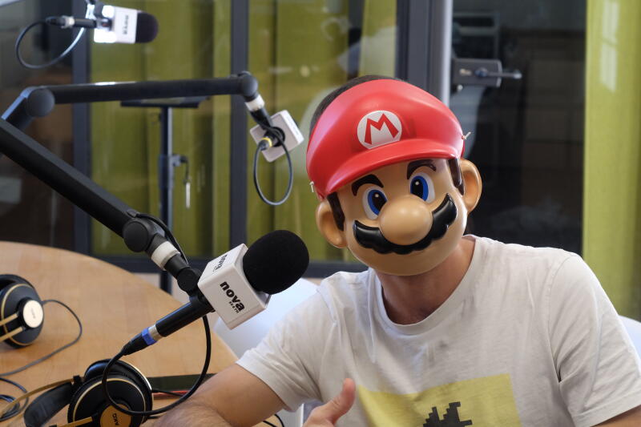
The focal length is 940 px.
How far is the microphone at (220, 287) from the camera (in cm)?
106.7
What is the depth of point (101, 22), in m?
1.724
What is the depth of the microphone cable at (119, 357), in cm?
108.5
